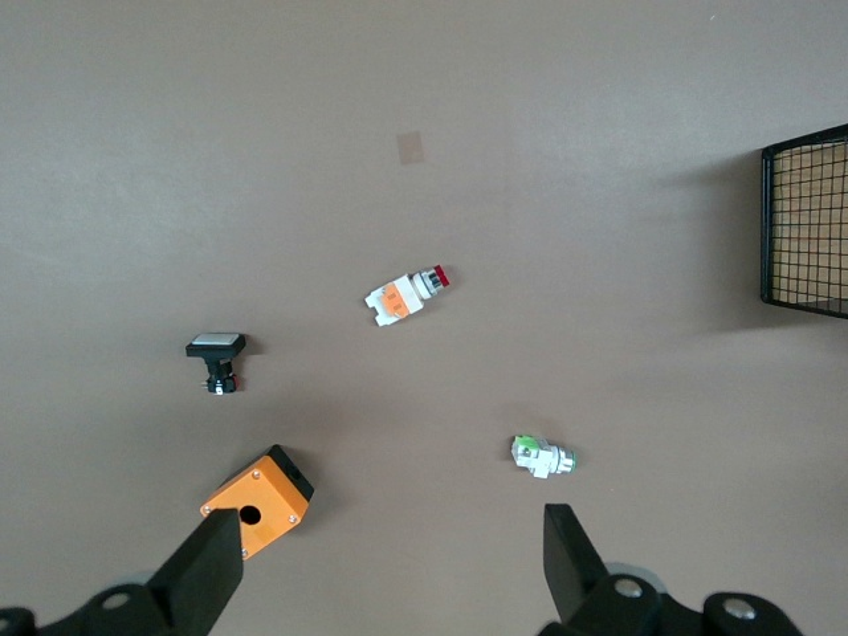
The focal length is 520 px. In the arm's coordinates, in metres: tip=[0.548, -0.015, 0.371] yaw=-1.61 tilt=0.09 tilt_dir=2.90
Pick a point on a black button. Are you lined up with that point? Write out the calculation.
Black button: at (215, 359)
Spot straight below the gripper: (425, 319)
Gap right in the picture ≈ -0.210 m
Gap up in the picture ≈ -0.033 m
Picture right, in the arm's axes = (cos(yaw), sin(yaw)) = (cos(-1.61), sin(-1.61)) = (-0.039, -0.999)
Picture up, in the arm's axes = (-sin(yaw), cos(yaw)) = (0.999, -0.039)
Move = gap right · picture right + gap up · picture up = -0.210 · (-0.039, -0.999) + (-0.033) · (0.999, -0.039) = (-0.025, 0.211) m
Target = tip + move = (0.548, -0.015) + (-0.025, 0.211) = (0.523, 0.196) m
Distance to move = √((-0.025)² + 0.211²) = 0.212 m
Lined up (within 0.02 m)? 0.212 ≥ 0.02, so no
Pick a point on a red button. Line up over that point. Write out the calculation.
Red button: at (404, 293)
Spot straight below the gripper: (425, 319)
Gap right in the picture ≈ -0.019 m
Gap up in the picture ≈ 0.030 m
Picture right, in the arm's axes = (cos(yaw), sin(yaw)) = (cos(-1.61), sin(-1.61)) = (-0.039, -0.999)
Picture up, in the arm's axes = (-sin(yaw), cos(yaw)) = (0.999, -0.039)
Move = gap right · picture right + gap up · picture up = -0.019 · (-0.039, -0.999) + 0.030 · (0.999, -0.039) = (0.031, 0.018) m
Target = tip + move = (0.548, -0.015) + (0.031, 0.018) = (0.579, 0.003) m
Distance to move = √(0.031² + 0.018²) = 0.036 m
Lined up already (within 0.02 m)? 0.036 ≥ 0.02, so no
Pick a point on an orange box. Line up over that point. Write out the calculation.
Orange box: at (261, 498)
Spot straight below the gripper: (425, 319)
Gap right in the picture ≈ -0.163 m
Gap up in the picture ≈ -0.168 m
Picture right, in the arm's axes = (cos(yaw), sin(yaw)) = (cos(-1.61), sin(-1.61)) = (-0.039, -0.999)
Picture up, in the arm's axes = (-sin(yaw), cos(yaw)) = (0.999, -0.039)
Move = gap right · picture right + gap up · picture up = -0.163 · (-0.039, -0.999) + (-0.168) · (0.999, -0.039) = (-0.161, 0.169) m
Target = tip + move = (0.548, -0.015) + (-0.161, 0.169) = (0.387, 0.154) m
Distance to move = √((-0.161)² + 0.169²) = 0.233 m
Lined up already (within 0.02 m)? 0.233 ≥ 0.02, so no
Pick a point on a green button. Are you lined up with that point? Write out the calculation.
Green button: at (543, 457)
Spot straight below the gripper: (425, 319)
Gap right in the picture ≈ 0.120 m
Gap up in the picture ≈ -0.139 m
Picture right, in the arm's axes = (cos(yaw), sin(yaw)) = (cos(-1.61), sin(-1.61)) = (-0.039, -0.999)
Picture up, in the arm's axes = (-sin(yaw), cos(yaw)) = (0.999, -0.039)
Move = gap right · picture right + gap up · picture up = 0.120 · (-0.039, -0.999) + (-0.139) · (0.999, -0.039) = (-0.144, -0.114) m
Target = tip + move = (0.548, -0.015) + (-0.144, -0.114) = (0.404, -0.129) m
Distance to move = √((-0.144)² + (-0.114)²) = 0.184 m
Lined up (within 0.02 m)? 0.184 ≥ 0.02, so no
